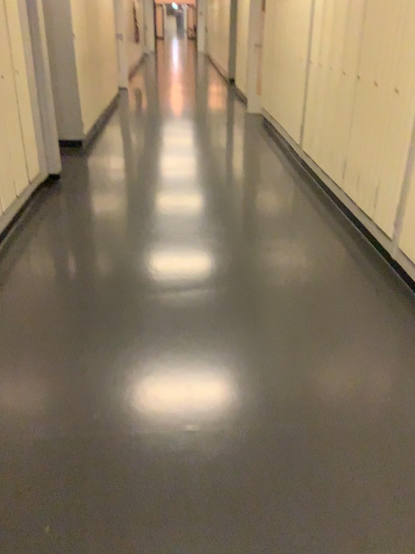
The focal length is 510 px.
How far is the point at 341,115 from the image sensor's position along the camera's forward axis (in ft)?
11.7

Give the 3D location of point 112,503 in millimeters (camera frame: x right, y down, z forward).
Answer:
(-288, 680, 1548)

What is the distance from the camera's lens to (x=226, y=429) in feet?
5.99

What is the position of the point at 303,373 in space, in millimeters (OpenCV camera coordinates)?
(396, 400, 2104)

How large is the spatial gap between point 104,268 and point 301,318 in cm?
117

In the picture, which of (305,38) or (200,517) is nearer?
(200,517)

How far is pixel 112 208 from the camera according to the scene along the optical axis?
380 cm

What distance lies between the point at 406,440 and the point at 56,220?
2.70 meters

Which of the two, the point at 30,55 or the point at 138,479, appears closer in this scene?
the point at 138,479

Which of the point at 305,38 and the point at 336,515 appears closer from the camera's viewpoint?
the point at 336,515

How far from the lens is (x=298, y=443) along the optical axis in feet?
5.79

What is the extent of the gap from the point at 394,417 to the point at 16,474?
52.3 inches

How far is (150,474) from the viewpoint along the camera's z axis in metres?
1.64

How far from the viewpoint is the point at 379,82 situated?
9.53 ft

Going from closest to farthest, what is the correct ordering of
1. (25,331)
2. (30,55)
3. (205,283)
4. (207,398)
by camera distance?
(207,398)
(25,331)
(205,283)
(30,55)

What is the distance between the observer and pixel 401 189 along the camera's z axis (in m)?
2.66

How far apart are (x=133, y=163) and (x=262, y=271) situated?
2442 millimetres

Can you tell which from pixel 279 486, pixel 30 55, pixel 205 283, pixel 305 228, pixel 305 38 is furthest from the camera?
pixel 305 38

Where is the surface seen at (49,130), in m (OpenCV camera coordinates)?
(-1.36, -1.27, 4.37)

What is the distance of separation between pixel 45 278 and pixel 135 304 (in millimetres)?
606

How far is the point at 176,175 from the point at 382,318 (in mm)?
2618

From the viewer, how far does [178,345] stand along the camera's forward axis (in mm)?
2269

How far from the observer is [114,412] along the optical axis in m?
1.89
